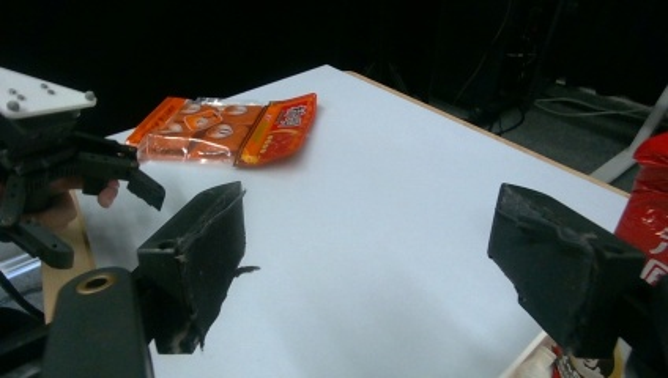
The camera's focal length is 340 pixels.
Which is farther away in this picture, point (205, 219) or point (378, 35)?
point (378, 35)
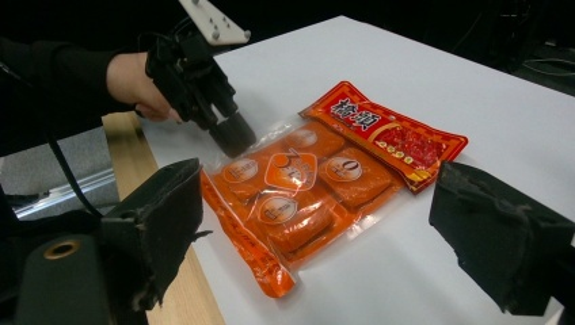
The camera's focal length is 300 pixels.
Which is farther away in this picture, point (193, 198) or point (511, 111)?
point (511, 111)
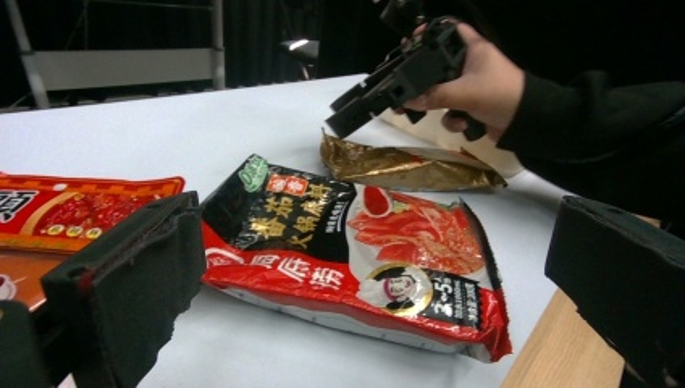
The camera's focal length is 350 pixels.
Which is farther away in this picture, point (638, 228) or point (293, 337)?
point (293, 337)
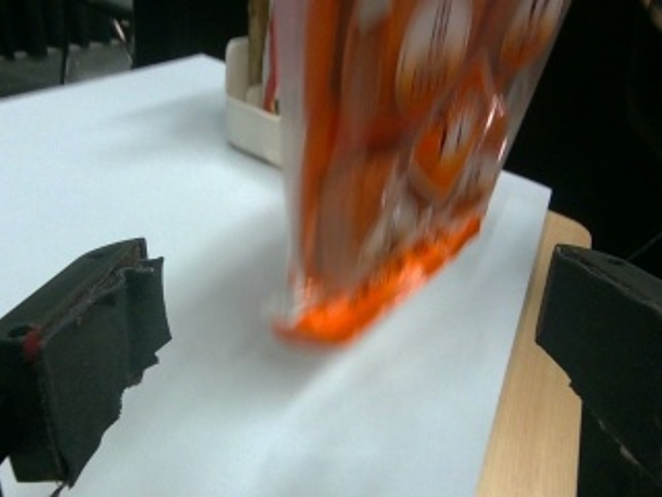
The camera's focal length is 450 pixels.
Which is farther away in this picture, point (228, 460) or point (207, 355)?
point (207, 355)
